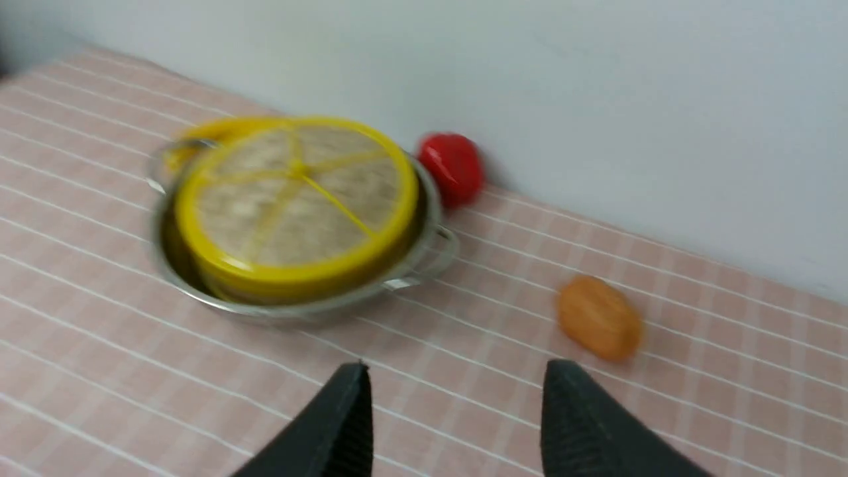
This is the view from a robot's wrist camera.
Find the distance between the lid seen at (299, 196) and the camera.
56.4 cm.
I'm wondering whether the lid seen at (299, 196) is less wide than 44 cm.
Yes.
